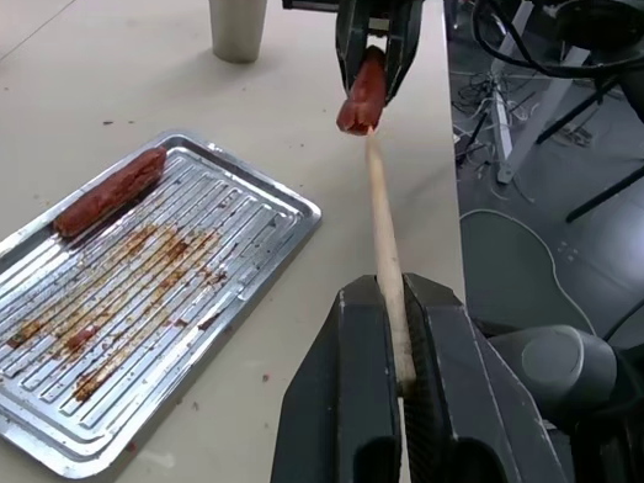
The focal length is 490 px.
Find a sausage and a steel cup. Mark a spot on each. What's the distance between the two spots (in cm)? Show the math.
Sausage: at (363, 85), depth ~ 21.7 cm
Steel cup: at (237, 9), depth ~ 42.4 cm
Difference across the image ~ 17.9 cm
Depth difference = 42.4 - 21.7 = 20.7 cm
Distance = sqrt(difference across the image**2 + depth difference**2) = sqrt(17.9**2 + 20.7**2) = 27.4 cm
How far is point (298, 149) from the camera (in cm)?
40.7
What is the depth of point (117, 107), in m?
0.398
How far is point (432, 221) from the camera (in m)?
0.383
